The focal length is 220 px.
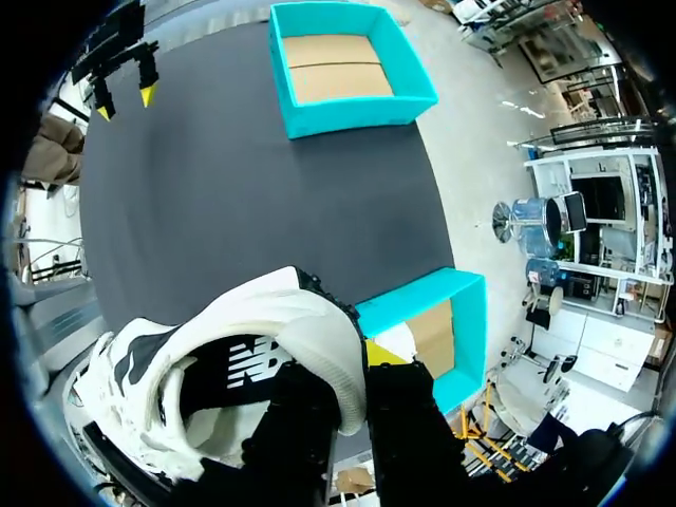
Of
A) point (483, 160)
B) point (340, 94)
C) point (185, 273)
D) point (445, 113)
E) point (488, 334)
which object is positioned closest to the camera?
point (185, 273)

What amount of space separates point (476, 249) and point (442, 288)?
58.32 inches

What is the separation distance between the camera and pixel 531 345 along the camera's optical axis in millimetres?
2248

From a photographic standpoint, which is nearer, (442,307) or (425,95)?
(425,95)

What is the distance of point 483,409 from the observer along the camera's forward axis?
186.0 centimetres

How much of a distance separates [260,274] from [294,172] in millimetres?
217

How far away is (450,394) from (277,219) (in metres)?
0.657

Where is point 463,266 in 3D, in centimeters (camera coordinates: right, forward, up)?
(86.0, 161.6, -5.3)

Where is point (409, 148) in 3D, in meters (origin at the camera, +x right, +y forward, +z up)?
(0.135, 0.488, 0.276)

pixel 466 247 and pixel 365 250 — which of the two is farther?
pixel 466 247

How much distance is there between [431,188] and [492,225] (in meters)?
1.572

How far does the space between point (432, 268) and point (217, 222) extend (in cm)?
51.1

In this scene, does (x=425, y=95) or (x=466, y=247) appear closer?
(x=425, y=95)

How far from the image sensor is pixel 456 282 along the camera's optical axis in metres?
0.443

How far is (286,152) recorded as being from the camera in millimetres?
405

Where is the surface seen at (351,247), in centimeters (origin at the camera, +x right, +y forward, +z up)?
(-0.7, 47.1, 2.6)

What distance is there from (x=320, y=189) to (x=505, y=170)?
7.068 ft

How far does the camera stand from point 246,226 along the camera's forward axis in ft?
1.312

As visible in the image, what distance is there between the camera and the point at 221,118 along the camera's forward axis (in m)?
0.347

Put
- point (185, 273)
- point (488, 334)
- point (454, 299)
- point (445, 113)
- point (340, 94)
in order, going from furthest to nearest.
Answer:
point (488, 334) > point (445, 113) > point (454, 299) > point (340, 94) > point (185, 273)

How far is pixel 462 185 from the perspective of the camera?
154.0 cm

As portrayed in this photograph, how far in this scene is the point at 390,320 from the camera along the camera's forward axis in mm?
376

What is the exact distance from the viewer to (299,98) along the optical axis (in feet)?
1.279
